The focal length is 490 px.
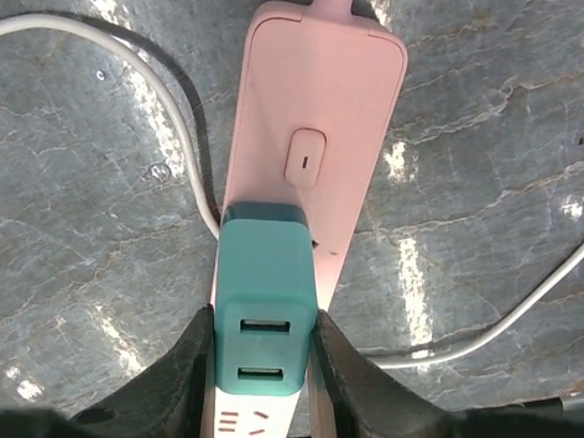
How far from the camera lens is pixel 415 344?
23.7 centimetres

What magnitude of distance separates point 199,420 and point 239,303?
33mm

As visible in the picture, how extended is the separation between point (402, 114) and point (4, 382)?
236mm

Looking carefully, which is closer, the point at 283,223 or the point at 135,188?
the point at 283,223

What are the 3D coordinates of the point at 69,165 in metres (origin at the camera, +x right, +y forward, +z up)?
(-0.081, 0.174, 0.020)

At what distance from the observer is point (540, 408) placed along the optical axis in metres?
0.267

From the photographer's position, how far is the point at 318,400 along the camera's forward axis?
0.339 ft

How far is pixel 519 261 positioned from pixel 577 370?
0.302 ft

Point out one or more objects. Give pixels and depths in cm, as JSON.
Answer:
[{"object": "switch button", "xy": [304, 156], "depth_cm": 14.1}, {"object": "loose white lead", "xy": [166, 97], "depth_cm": 15.8}]

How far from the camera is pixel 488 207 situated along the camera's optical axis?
19.3 centimetres

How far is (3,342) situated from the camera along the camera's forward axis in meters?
0.224

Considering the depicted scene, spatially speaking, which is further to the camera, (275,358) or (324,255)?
(324,255)

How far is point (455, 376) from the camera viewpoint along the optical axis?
0.830ft

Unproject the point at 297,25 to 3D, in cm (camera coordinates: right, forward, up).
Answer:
(0.1, 12.4, 4.8)

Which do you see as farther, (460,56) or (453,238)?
(453,238)

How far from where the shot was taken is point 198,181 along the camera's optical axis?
0.179 metres

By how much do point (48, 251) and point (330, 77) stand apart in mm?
138

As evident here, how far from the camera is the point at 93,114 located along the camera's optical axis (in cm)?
16.4
